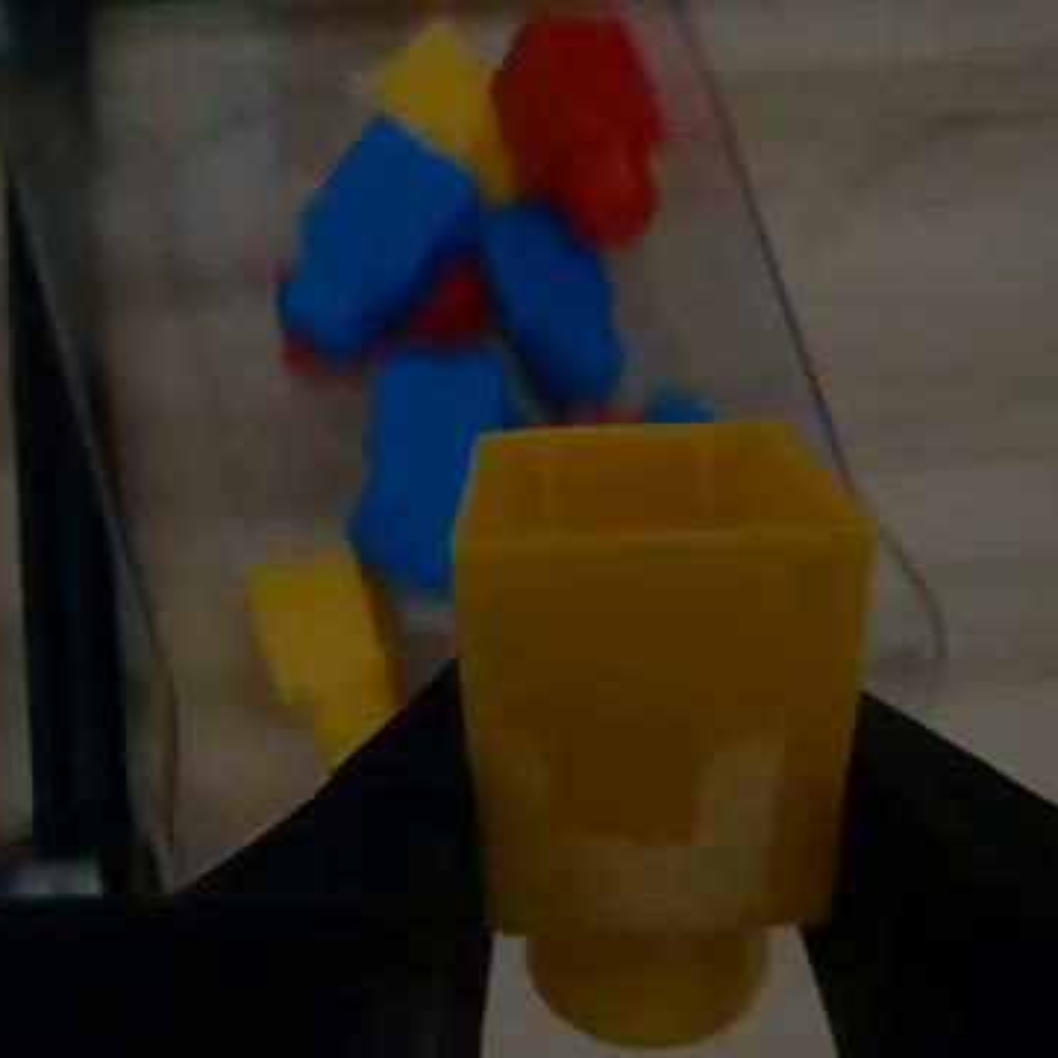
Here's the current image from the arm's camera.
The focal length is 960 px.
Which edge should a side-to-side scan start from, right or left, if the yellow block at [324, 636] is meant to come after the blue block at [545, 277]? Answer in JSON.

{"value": "right"}

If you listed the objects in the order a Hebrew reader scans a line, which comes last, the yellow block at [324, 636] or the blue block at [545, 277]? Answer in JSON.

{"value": "the yellow block"}

